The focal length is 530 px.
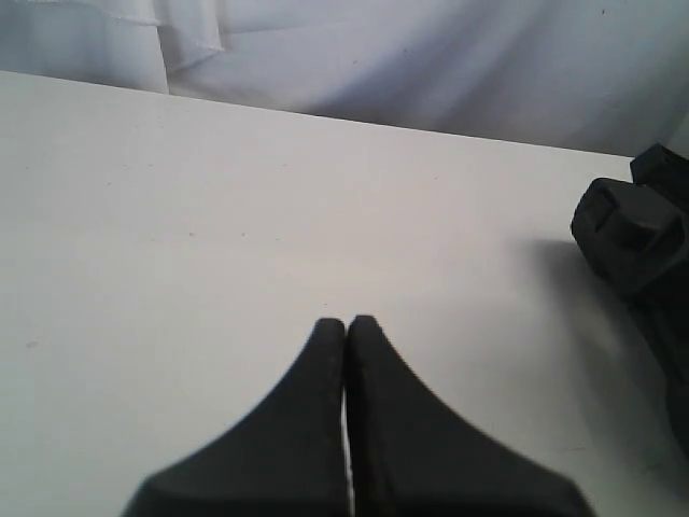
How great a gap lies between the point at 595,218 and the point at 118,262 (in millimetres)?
376

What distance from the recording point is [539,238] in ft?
1.63

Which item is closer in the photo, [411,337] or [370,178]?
[411,337]

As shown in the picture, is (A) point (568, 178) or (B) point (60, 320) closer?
(B) point (60, 320)

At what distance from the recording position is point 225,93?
2.930ft

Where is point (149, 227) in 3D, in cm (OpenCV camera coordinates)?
(-16.5, -0.6, 45.5)

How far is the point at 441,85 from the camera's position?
84.6cm

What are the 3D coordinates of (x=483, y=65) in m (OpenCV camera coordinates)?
(0.219, -0.263, 0.826)

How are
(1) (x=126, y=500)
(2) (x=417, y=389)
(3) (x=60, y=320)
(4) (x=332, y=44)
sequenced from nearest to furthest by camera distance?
1. (2) (x=417, y=389)
2. (1) (x=126, y=500)
3. (3) (x=60, y=320)
4. (4) (x=332, y=44)

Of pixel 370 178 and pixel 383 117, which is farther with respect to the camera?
pixel 383 117

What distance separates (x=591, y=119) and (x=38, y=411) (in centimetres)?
84.2

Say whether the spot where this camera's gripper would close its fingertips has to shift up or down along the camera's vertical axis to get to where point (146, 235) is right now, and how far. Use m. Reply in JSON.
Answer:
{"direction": "up", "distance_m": 0.031}

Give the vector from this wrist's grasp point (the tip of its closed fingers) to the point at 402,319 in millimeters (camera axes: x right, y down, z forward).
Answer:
(42, 30, 269)

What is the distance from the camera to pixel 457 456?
63 millimetres

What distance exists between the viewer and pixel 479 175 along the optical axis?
1.953 ft

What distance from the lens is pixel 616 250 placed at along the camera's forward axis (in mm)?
400

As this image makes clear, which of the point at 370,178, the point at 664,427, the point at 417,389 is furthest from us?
the point at 370,178

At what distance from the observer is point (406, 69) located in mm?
834

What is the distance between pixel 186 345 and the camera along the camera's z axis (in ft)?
1.15

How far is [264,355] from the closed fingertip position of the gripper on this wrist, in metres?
0.24

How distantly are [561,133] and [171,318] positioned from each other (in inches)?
28.68

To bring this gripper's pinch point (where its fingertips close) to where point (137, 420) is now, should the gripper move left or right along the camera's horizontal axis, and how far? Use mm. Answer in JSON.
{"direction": "left", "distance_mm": 118}

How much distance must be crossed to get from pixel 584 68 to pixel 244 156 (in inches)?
21.92

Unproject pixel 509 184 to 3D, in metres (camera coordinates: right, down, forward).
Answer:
(0.183, -0.055, 0.582)

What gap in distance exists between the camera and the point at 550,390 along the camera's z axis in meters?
0.35

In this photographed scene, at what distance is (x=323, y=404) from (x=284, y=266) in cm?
35.1

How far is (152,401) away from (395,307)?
179 millimetres
